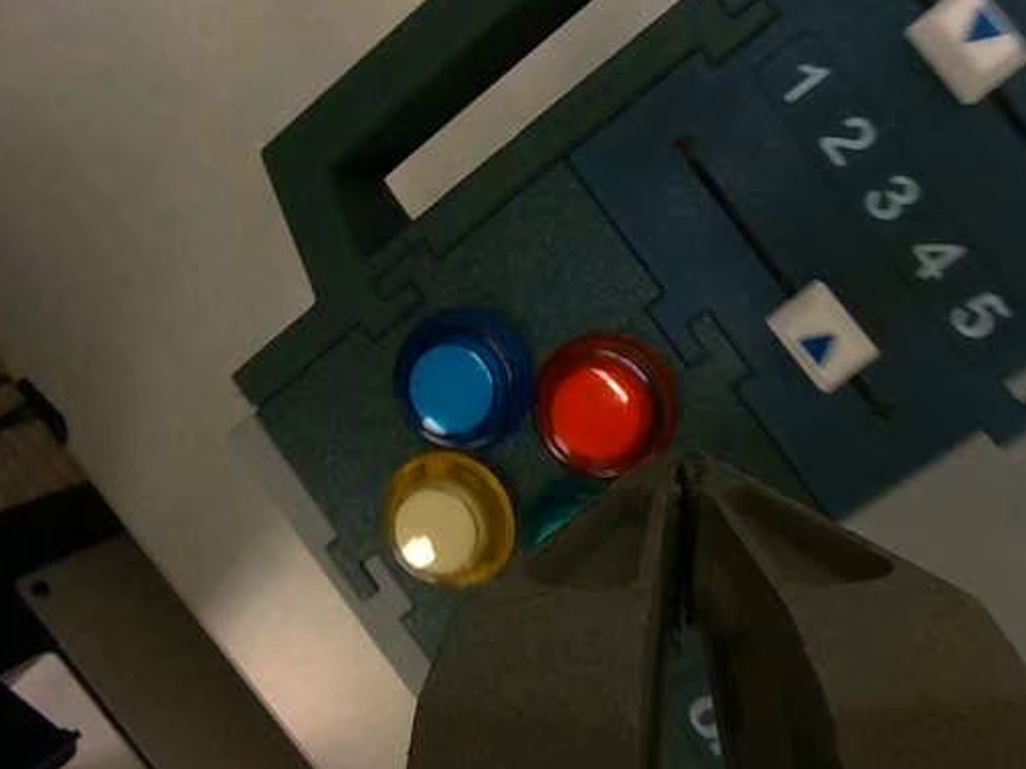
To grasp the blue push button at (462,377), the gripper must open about 2.9 cm.
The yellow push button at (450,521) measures 3.0 cm across.
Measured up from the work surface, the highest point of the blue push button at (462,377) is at 9.5 cm.
